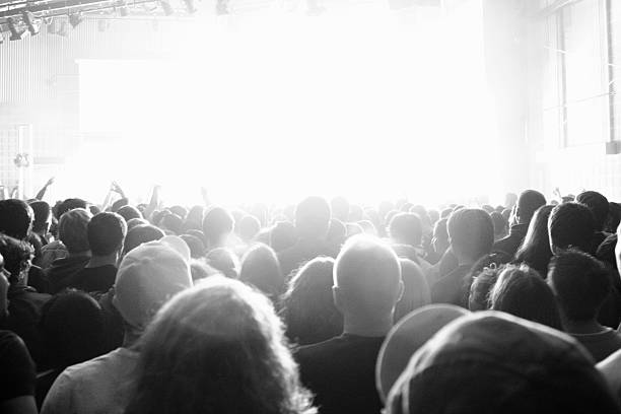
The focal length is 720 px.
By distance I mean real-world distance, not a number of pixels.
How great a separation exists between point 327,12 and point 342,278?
2475cm

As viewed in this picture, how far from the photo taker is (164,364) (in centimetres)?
138

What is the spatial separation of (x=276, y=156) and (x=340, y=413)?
24.2 meters

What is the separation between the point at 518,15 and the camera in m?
20.6

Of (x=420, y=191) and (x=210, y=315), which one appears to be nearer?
(x=210, y=315)

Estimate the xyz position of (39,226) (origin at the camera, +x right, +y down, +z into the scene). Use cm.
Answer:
(-259, 19, 688)

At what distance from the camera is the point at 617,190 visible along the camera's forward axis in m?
15.5

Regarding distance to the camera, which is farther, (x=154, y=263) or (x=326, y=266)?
(x=326, y=266)

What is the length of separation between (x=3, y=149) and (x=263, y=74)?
990 cm

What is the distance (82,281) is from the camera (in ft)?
14.9

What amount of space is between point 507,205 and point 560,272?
8.97 metres

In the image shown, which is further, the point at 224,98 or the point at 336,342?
the point at 224,98

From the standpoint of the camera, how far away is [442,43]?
24203mm

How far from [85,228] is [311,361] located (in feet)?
9.99

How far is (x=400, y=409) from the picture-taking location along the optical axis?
3.03ft

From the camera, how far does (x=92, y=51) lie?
27.9 meters

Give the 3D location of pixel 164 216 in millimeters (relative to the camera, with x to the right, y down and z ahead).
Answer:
(-1576, 104, 7781)

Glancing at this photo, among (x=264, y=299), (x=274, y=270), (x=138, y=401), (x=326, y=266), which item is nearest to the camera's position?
(x=138, y=401)

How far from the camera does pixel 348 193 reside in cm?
2611

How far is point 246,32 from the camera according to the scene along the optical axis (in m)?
26.8

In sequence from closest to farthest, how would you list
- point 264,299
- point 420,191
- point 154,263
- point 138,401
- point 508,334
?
point 508,334, point 138,401, point 264,299, point 154,263, point 420,191

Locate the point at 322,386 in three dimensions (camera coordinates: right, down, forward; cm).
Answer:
(4, 65, 260)

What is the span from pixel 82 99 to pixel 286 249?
23039 mm
